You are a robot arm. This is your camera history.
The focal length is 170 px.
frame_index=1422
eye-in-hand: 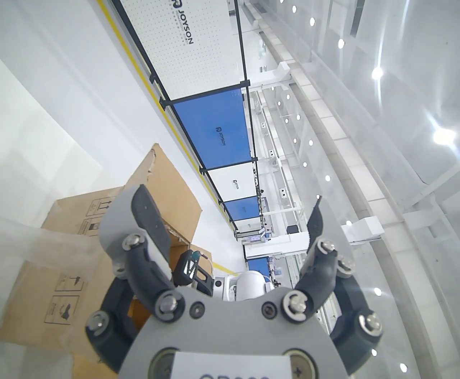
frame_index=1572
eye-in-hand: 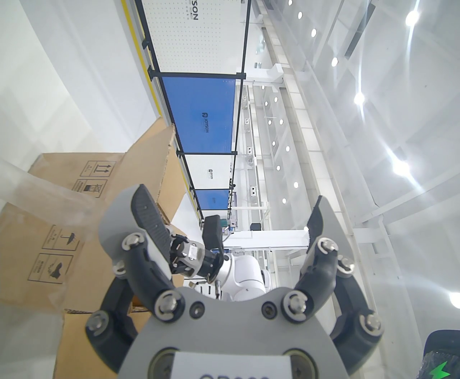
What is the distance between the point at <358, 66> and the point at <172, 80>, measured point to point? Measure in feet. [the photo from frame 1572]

18.9

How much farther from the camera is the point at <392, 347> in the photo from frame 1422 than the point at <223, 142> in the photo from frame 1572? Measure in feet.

4.8

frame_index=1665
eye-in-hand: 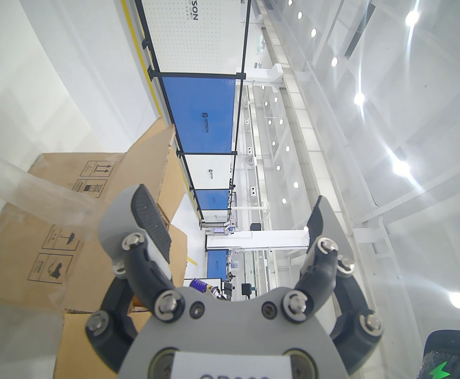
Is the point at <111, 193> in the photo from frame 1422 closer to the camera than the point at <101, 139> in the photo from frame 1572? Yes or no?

Yes.

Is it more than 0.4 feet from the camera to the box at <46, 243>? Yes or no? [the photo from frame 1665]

Yes.

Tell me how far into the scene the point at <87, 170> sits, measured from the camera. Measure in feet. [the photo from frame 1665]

0.9

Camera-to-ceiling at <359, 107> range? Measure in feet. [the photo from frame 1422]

17.9

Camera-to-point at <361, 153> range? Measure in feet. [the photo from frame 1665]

17.0

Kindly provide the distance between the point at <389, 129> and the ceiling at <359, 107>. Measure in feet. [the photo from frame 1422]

4.3

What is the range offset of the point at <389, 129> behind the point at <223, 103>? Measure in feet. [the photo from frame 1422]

7.4

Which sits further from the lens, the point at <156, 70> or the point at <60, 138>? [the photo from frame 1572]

point at <156, 70>

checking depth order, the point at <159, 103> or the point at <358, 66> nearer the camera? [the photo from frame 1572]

point at <159, 103>

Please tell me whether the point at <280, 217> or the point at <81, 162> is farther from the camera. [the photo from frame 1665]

point at <280, 217>

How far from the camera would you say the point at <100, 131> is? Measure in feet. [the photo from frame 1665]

4.1

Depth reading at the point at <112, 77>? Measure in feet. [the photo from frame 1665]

4.5

